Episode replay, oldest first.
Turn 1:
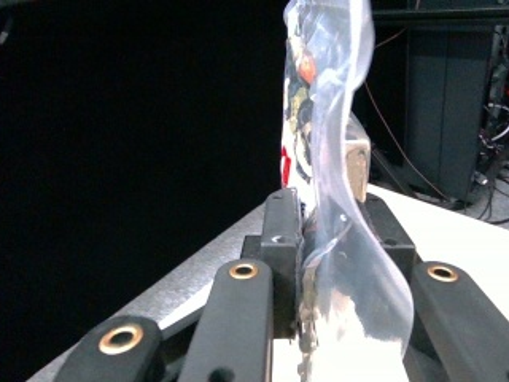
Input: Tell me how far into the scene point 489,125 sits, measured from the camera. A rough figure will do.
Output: 1294 mm.
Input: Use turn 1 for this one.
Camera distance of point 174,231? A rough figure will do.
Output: 1029 mm.
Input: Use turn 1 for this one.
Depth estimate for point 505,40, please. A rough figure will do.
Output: 1287 mm.
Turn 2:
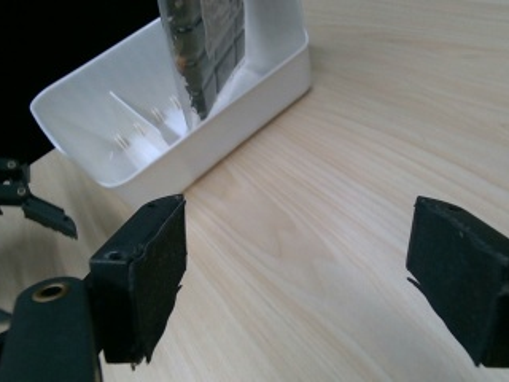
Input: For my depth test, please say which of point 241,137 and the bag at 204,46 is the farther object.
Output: Point 241,137.
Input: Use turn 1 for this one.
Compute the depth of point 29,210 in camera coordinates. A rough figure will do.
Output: 809 mm.
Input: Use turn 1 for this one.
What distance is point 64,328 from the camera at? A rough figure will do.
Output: 933 mm.
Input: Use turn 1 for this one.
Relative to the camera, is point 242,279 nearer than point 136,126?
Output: Yes.
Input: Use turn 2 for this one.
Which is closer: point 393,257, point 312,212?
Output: Point 393,257.
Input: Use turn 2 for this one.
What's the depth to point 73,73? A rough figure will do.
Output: 335 mm.
